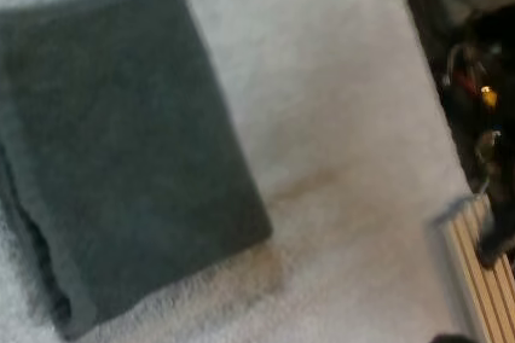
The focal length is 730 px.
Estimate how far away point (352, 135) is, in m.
0.54
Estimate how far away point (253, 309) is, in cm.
42.7
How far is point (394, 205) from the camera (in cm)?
55.6
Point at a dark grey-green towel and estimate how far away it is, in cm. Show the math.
Position in the image: (93, 109)
Edge pixels: (51, 5), (172, 282)
Size in pixels = √((172 - 51)² + (282 - 5)²) = 302 px
Actual size ≈ 14.5 cm
Depth = focal length · actual size / size in pixels = 730 · 14.5 / 302 = 35.0 cm
